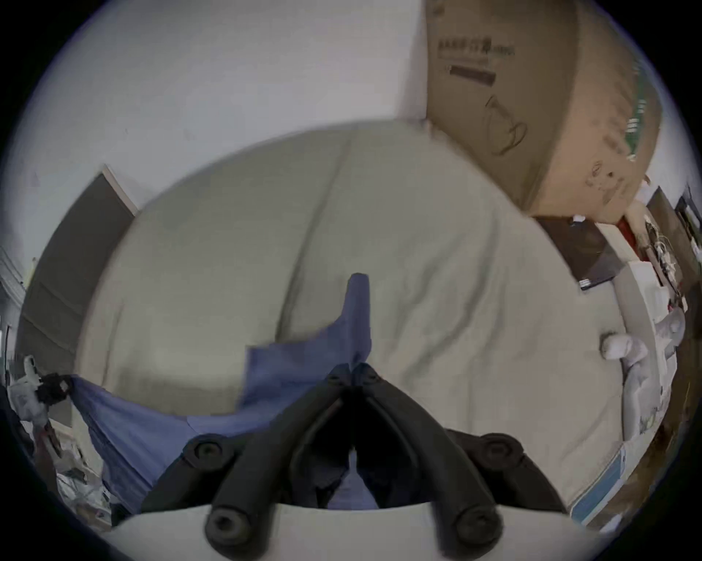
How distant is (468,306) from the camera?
219mm

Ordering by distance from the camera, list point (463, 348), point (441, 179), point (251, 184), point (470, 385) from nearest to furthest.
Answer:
point (470, 385) < point (463, 348) < point (441, 179) < point (251, 184)

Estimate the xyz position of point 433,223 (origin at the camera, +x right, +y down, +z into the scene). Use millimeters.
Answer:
(126, -88, 293)

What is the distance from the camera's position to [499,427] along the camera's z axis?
142mm

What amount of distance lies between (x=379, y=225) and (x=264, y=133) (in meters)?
0.688

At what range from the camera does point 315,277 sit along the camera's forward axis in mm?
265

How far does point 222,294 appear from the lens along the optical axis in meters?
0.271

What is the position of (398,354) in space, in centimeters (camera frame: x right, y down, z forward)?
(5.0, 7.6, 20.3)

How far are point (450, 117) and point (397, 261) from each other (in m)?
0.553

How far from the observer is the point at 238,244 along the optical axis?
12.72 inches

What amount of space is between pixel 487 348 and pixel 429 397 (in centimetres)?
8.5

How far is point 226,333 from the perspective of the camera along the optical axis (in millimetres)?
237

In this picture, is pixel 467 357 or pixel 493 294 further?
pixel 493 294

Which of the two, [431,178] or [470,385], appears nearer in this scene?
[470,385]

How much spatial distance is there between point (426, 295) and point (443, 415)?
13.5 cm

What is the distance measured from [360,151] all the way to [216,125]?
61.3cm

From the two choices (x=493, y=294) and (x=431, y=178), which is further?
(x=431, y=178)

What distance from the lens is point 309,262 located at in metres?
0.279

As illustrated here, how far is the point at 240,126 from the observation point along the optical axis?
0.572 metres

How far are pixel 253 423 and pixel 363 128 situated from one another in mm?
770

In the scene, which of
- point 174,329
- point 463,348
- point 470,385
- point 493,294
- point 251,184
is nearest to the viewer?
point 470,385

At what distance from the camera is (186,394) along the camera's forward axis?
195 mm

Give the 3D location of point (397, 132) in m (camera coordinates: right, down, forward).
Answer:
(0.139, -0.447, 0.512)
